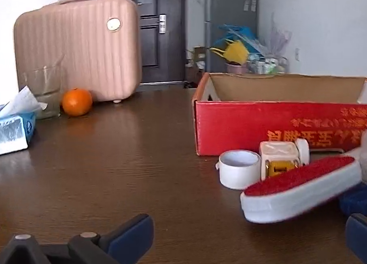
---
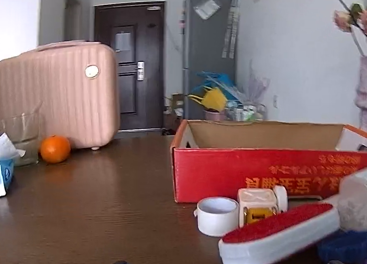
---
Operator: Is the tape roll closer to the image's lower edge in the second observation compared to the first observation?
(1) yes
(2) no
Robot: 1
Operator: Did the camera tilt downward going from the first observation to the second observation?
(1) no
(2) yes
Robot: 1
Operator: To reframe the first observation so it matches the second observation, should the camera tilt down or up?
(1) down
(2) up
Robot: 2
